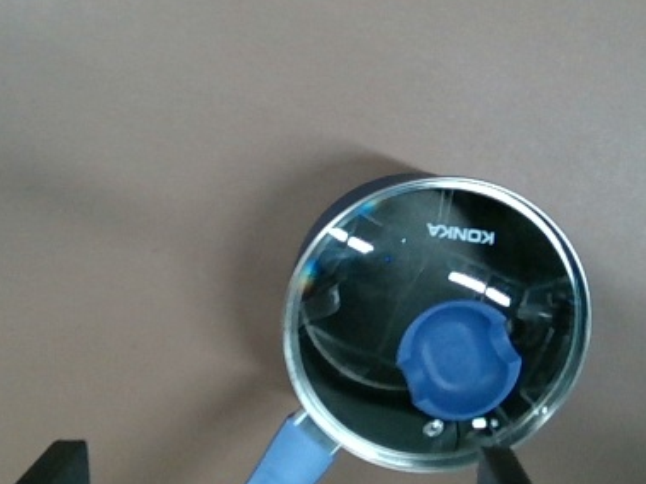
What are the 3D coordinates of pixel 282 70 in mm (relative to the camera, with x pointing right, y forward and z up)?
(-26, 414, 108)

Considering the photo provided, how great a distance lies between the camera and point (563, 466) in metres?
0.48

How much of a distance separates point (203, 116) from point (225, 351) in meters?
0.16

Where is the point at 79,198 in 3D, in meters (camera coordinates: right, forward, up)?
(-0.156, 0.424, 0.028)

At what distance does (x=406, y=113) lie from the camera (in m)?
0.42

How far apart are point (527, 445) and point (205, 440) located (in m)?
0.23

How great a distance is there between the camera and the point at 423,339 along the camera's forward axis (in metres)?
0.32

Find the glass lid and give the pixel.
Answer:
(363,312)

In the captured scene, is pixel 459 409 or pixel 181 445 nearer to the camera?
pixel 459 409

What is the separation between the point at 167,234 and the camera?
0.43 meters

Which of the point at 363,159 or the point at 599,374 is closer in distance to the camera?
the point at 363,159

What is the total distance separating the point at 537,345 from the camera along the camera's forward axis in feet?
1.24

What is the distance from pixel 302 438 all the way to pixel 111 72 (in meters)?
0.25

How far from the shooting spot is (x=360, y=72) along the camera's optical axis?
416mm

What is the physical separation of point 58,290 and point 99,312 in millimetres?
30

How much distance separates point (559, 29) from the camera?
41.7 centimetres

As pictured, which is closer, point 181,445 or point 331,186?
point 331,186

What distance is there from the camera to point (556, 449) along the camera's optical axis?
1.563ft
